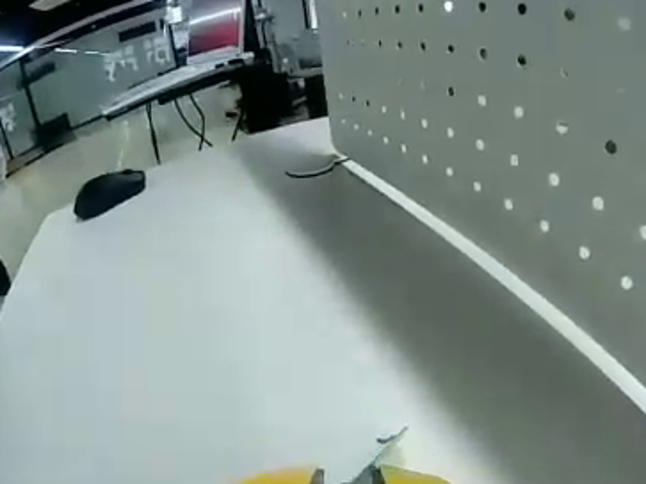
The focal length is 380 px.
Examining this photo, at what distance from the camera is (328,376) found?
166 millimetres

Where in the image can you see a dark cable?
(315, 169)

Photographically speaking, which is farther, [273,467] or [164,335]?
[164,335]

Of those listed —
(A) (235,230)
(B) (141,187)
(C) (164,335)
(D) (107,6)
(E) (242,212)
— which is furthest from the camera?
(D) (107,6)

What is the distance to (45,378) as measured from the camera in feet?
0.60

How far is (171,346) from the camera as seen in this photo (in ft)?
0.64

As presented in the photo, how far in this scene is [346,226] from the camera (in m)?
0.28

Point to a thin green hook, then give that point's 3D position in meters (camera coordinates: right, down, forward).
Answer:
(385,442), at (0.024, 0.079, 0.132)

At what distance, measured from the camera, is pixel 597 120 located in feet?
0.38

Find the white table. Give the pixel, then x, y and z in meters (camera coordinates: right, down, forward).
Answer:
(159,369), at (-0.090, 0.066, 0.182)

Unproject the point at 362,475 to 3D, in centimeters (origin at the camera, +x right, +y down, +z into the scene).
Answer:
(1.4, 8.8, 12.2)

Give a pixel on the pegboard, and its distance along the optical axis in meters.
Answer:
(639, 123), 0.097 meters

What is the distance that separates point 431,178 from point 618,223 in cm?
13.8

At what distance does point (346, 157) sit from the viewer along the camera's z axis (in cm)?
39.1

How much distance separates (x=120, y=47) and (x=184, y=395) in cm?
602.2

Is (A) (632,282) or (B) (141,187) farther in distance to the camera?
(B) (141,187)

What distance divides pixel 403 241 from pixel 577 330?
12.9 centimetres

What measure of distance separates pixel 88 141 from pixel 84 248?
18.682ft

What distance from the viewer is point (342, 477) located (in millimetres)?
123

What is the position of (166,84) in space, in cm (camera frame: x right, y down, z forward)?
(-25.9, -26.8, 55.0)

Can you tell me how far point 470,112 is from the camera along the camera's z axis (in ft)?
0.61
